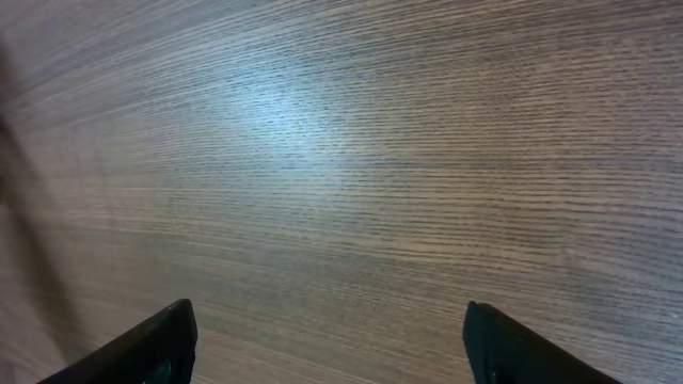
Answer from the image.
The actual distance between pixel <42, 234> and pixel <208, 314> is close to 267 mm.
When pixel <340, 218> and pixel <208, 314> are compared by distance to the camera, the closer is pixel <340, 218>.
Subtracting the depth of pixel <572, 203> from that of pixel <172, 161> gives 118 mm.
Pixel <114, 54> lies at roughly 283 mm from the camera.
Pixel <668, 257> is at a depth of 140 mm.
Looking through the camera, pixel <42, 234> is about 394 mm away.
